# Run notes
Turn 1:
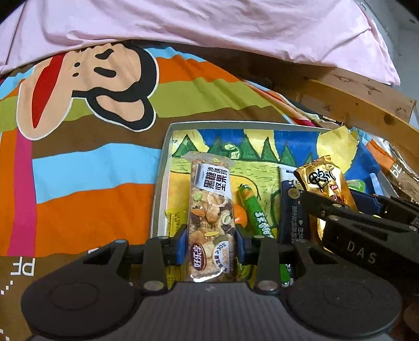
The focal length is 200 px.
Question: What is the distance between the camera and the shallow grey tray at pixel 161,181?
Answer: 224 mm.

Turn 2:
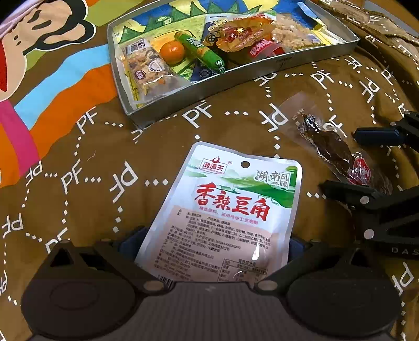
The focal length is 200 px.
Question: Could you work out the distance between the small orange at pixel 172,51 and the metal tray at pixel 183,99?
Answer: 86 mm.

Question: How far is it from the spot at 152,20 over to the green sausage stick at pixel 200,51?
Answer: 200 mm.

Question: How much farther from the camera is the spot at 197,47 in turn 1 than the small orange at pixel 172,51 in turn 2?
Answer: 207 mm.

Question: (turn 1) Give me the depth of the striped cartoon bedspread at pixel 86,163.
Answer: 213 mm.

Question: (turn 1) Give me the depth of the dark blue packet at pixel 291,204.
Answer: 227 mm.

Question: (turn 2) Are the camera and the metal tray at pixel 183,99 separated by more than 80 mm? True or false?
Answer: True.

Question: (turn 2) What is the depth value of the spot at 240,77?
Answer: 191 mm.

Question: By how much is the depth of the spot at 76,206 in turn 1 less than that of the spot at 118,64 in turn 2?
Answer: 29 mm.

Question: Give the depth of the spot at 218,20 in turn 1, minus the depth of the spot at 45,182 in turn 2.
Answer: 192 mm.

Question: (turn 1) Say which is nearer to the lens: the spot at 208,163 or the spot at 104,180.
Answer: The spot at 208,163.

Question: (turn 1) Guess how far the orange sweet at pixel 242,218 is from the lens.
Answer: 199 mm.

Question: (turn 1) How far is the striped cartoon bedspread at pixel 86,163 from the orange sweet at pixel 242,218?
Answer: 203 mm.

